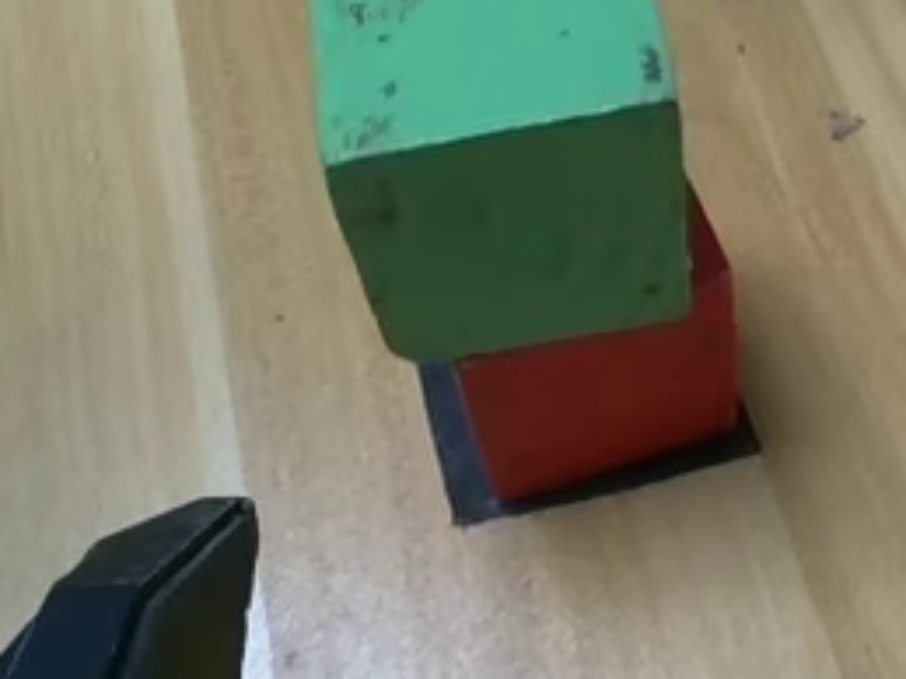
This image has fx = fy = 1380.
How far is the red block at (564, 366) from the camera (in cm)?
19.5
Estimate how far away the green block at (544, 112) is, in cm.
15.2
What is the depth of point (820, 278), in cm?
22.8
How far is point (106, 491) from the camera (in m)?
0.223
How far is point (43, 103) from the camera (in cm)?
27.1
